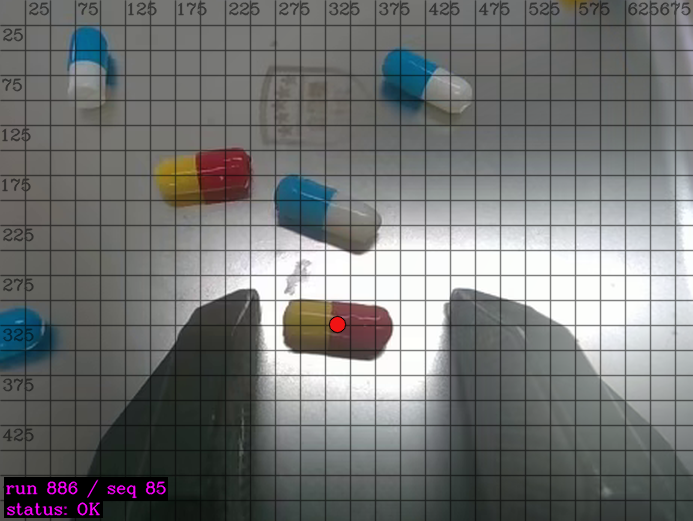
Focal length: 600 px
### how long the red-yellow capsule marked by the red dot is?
1.8 centimeters

